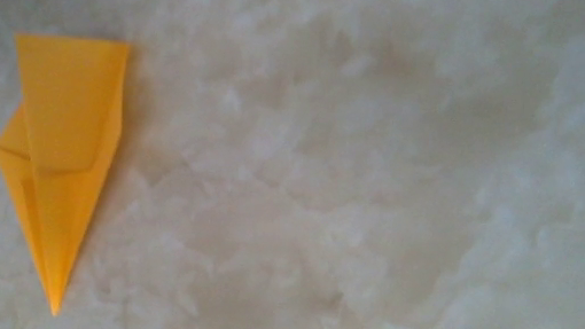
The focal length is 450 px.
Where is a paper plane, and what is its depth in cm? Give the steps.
Location: (59, 158)
Endpoints: (34, 260), (78, 38)
Size in pixels = √((78 − 34)² + (260 − 38)²) = 226 px
Actual size ≈ 16.0 cm
Distance = focal length × actual size ÷ size in pixels = 450 × 16.0 ÷ 226 = 31.9 cm
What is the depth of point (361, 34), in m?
0.26
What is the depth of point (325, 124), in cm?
25.4
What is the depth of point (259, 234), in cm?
25.5
